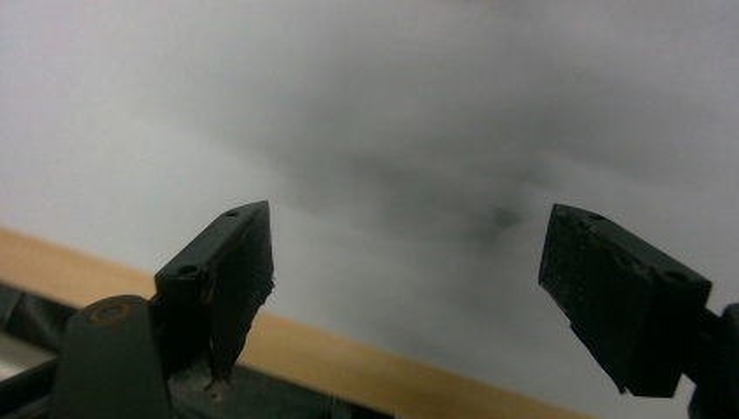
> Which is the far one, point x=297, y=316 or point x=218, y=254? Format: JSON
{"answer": "point x=297, y=316"}
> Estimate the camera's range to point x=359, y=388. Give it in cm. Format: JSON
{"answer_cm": 15.8}
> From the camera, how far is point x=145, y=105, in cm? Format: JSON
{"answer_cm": 13.3}
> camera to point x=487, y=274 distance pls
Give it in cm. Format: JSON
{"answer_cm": 13.2}
